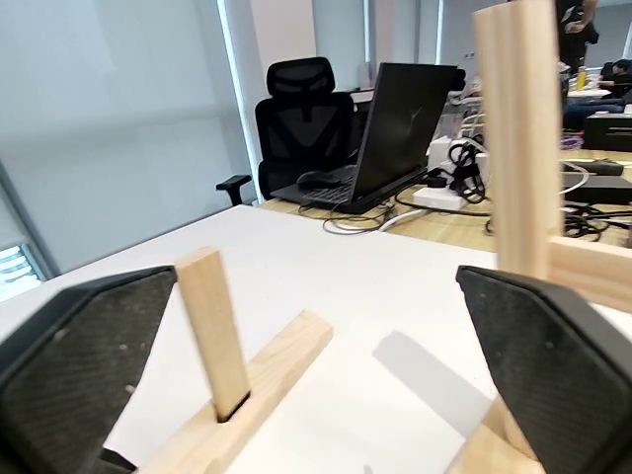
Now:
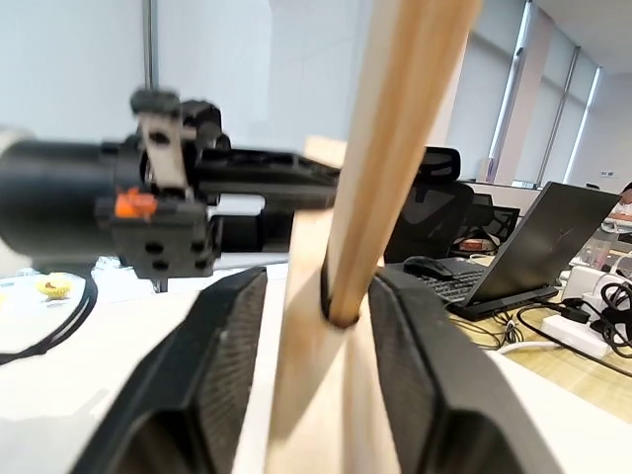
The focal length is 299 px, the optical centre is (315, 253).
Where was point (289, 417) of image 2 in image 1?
moved
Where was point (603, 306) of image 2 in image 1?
[454, 167]
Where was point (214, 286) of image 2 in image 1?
on the gripper
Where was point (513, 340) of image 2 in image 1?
[390, 217]
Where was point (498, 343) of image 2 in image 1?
[379, 223]
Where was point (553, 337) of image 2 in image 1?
[422, 205]
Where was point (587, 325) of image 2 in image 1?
[446, 188]
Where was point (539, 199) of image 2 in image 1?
[378, 83]
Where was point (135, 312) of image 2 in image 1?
[13, 315]
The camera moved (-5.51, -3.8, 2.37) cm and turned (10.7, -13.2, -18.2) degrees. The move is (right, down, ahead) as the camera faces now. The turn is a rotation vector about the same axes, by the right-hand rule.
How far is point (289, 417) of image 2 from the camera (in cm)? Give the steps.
Same point in image 1: it moved, so can't triangulate
Estimated depth ≈ 8.8 cm
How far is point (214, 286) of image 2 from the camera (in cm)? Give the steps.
Same point in image 1: it moves with the camera, so can't triangulate
Estimated depth ≈ 8.1 cm
